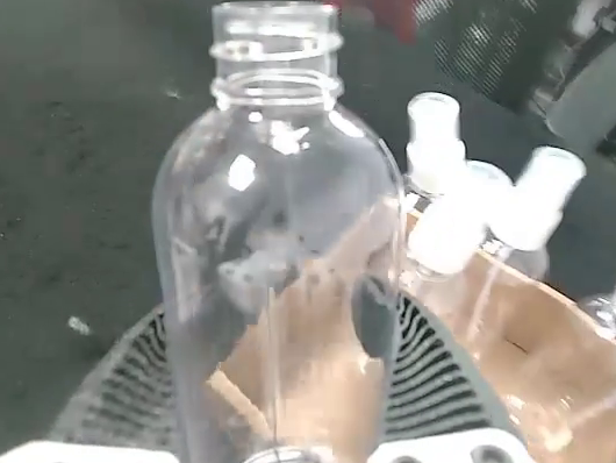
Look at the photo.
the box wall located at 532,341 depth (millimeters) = 278
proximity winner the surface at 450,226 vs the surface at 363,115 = surface at 450,226
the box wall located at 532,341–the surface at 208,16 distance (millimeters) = 369
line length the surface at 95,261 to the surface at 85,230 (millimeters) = 24
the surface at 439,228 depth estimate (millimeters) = 192
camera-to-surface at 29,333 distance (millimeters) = 283
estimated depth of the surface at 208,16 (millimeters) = 460
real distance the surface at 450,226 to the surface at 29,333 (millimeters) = 226
